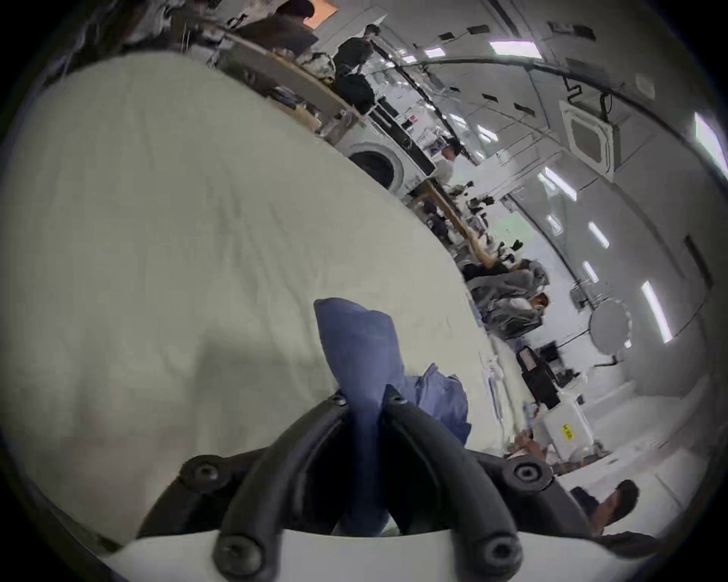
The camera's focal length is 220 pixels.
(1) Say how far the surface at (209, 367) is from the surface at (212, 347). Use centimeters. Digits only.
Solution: 1.9
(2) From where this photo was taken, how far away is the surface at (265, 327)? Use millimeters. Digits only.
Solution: 213
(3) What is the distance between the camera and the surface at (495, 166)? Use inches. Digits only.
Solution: 200.9
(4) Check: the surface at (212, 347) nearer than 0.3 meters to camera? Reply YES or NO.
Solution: YES
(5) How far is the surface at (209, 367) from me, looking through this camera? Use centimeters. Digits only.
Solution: 15.0
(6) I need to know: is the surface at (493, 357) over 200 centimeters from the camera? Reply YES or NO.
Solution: NO
